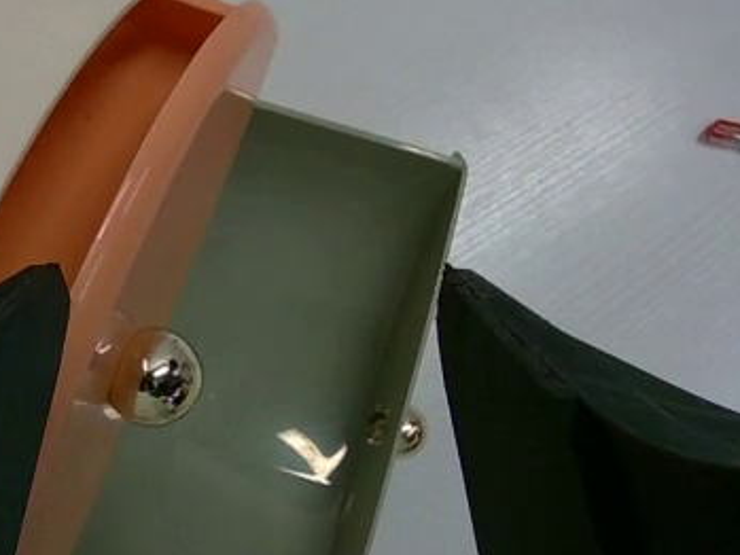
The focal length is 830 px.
(1) How much do the fingers need to go left or right to get in line with the red-capped pen @ (736, 136)? [millimetres]
Solution: right by 245 millimetres
(2) From the tips of the fingers, how far forward along the approach axis is the red-capped pen @ (736, 136)? [millimetres]
Solution: 212 millimetres
